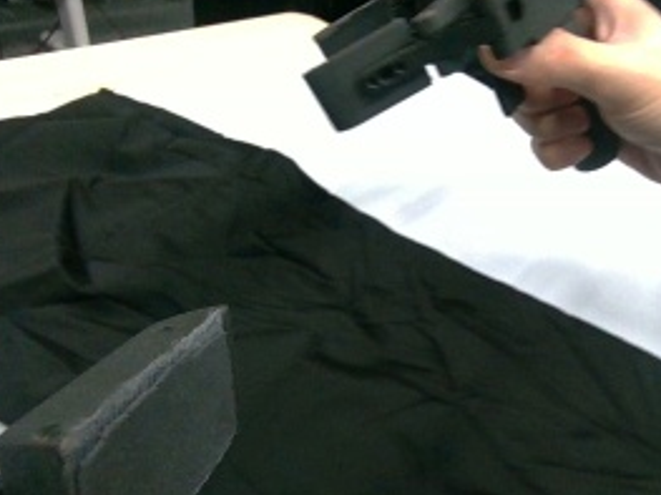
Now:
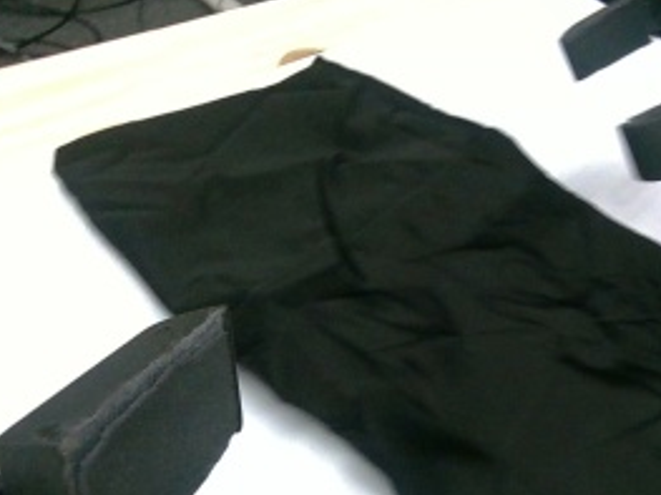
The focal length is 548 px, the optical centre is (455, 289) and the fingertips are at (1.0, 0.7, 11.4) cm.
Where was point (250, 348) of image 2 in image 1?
out of view
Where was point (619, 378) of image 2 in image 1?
[376, 373]
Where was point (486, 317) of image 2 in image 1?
[236, 321]
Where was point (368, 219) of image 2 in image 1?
[115, 231]
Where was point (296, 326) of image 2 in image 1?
out of view
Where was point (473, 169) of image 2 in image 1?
[242, 185]
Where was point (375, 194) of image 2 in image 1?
[129, 208]
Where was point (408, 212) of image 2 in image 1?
[163, 224]
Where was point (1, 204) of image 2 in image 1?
out of view
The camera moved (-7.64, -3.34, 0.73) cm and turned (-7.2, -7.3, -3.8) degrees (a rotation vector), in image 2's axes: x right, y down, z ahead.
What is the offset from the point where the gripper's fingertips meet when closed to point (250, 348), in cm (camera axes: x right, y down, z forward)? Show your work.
Same point in image 1: out of view, so can't triangulate
Estimated depth: about 19.6 cm
Right of the camera = (x - centre x) * depth / focal length = (250 - 455) * 19.6 / 548 = -7.3 cm
Down from the camera = (y - centre y) * depth / focal length = (348 - 289) * 19.6 / 548 = 2.1 cm
From the fingertips = (right, down, depth) - fingertips = (-7.3, 2.1, 19.6) - (1.0, 0.7, 11.4) = (-8.3, 1.4, 8.2) cm
Is that point where the fingertips would close? no
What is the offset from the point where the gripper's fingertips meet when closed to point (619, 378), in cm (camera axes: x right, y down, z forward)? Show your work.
Same point in image 1: (376, 373)
Lens distortion: small
Corrected for the turn = (376, 373) rotated by (7.2, 7.3, 3.8) degrees = (444, 300)
Shift in x = 444 - 619 = -175 px
Pixels from centre = 444 - 455 = -11 px
Depth = (focal length * move right - pixels from centre * move ahead) / shift = (548 * (-7.64) - (-11) * 0.73) / (-175) = (-4186.72 - (-8.03)) / (-175) = -4178.69 / (-175) = 23.9 cm
Right of the camera = (x - centre x) * depth / focal length = (619 - 455) * 23.9 / 548 = 7.2 cm
Down from the camera = (y - centre y) * depth / focal length = (378 - 289) * 23.9 / 548 = 3.9 cm
From the fingertips = (right, down, depth) - fingertips = (7.2, 3.9, 23.9) - (1.0, 0.7, 11.4) = (6.2, 3.2, 12.5) cm
Is that point where the fingertips would close? no
